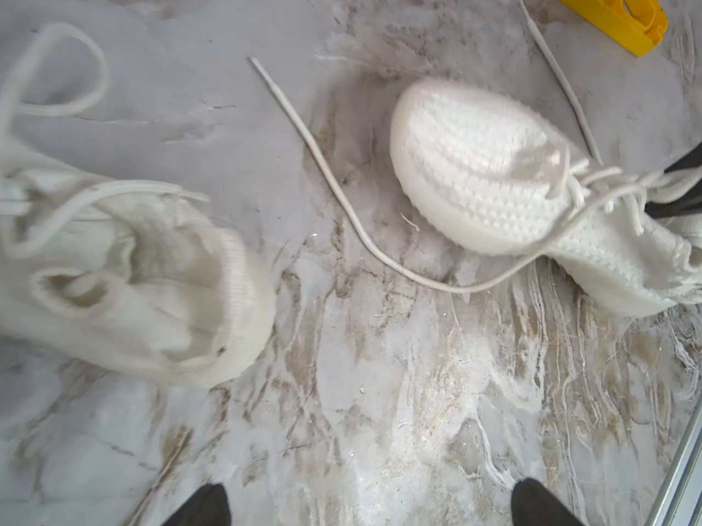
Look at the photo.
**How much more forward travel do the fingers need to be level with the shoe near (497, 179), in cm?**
14.8 centimetres

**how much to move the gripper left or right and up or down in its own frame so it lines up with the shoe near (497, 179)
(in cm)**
7.2 centimetres to the right, 4.8 centimetres up

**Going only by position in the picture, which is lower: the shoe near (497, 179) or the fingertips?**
the fingertips

